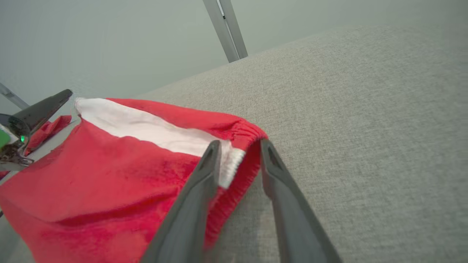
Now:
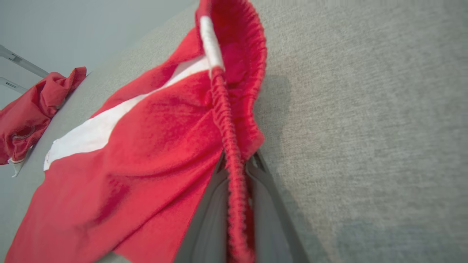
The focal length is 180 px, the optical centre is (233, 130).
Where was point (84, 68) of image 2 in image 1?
[69, 117]
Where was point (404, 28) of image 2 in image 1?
[284, 137]
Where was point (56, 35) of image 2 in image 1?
[54, 81]
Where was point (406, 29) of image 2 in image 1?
[285, 138]
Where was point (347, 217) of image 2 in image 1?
out of view
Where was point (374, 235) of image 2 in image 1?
out of view
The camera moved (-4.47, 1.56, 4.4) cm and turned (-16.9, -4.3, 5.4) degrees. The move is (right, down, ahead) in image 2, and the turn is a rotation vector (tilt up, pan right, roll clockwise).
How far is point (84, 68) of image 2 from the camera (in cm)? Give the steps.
In image 1: (69, 117)
Lens distortion: too large to triangulate
Depth by eye ≈ 42.6 cm
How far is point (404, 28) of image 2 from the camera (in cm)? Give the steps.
In image 1: (284, 137)
Lens distortion: too large to triangulate
Depth by eye ≈ 9.6 cm
